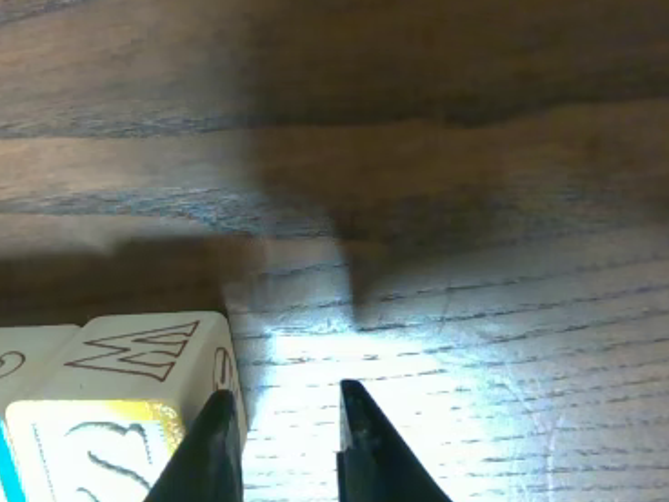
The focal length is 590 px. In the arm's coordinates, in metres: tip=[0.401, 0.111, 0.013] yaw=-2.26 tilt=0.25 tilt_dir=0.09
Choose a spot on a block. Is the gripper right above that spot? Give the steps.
Block: pixel (97, 421)
Going straight down, the gripper lands at: (290, 371)
Offset right in the image: about -0.026 m
Offset up in the image: about 0.005 m, after correcting for the viewing angle (in raw pixels, the point is below the landing spot)
Image right, in the arm's axes = (cos(yaw), sin(yaw)) = (cos(-2.26), sin(-2.26)) = (-0.636, -0.772)
Image up, in the arm's axes = (-sin(yaw), cos(yaw)) = (0.772, -0.636)
Move = offset right * image right + offset up * image up = -0.026 * (-0.636, -0.772) + 0.005 * (0.772, -0.636) = (0.020, 0.017) m
New position = tip + move = (0.401, 0.111) + (0.020, 0.017) = (0.421, 0.128) m
Length of the move = sqrt(0.020^2 + 0.017^2) = 0.026 m
Lined up (within 0.02 m)? 0.026 >= 0.02, so no
